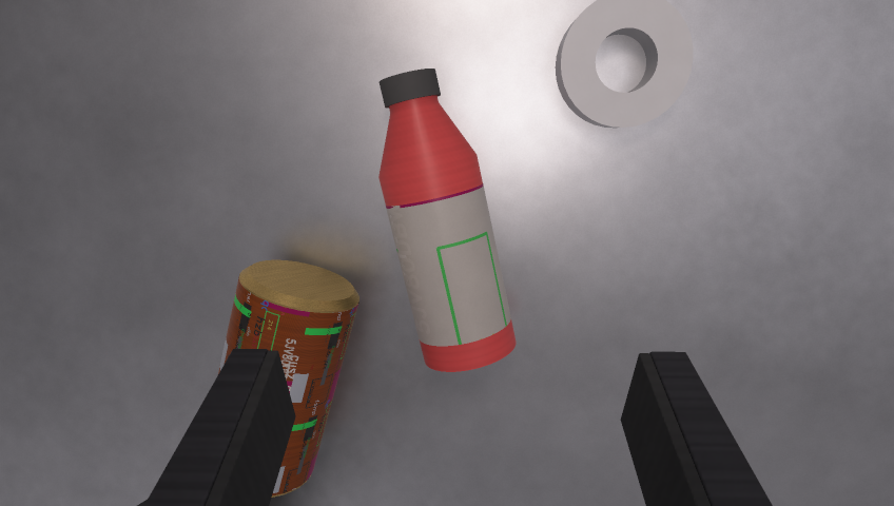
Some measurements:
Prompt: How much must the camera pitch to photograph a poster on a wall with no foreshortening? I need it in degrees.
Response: 77 degrees

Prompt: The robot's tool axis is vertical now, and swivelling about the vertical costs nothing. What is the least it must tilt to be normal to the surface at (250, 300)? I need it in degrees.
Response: 31 degrees

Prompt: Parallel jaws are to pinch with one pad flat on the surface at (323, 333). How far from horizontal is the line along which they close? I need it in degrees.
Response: 47 degrees

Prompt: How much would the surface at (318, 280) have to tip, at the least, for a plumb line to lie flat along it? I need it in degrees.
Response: 0 degrees

